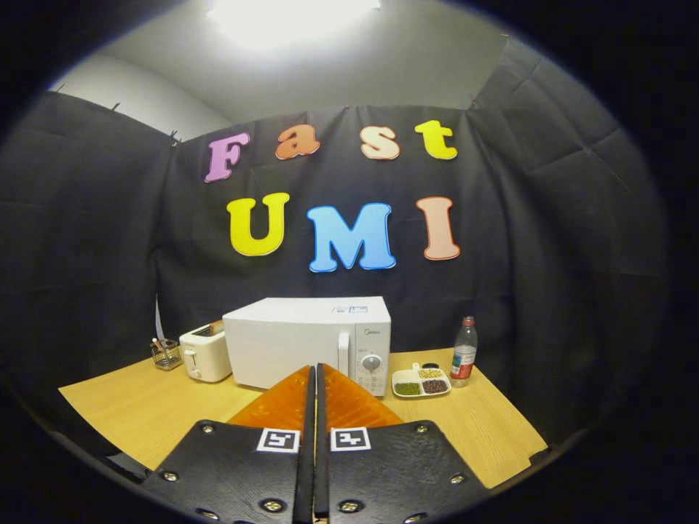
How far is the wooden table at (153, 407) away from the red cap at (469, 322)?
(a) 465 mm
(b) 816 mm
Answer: (b)
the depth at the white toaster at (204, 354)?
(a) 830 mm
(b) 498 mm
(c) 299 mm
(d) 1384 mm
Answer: (b)
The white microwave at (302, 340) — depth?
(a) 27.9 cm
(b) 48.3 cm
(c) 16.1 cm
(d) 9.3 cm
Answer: (b)
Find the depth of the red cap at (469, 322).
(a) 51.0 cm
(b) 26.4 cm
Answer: (a)
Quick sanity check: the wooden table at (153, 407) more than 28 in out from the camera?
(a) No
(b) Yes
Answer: (a)
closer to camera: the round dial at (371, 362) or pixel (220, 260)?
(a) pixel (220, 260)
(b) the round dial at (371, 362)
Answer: (b)
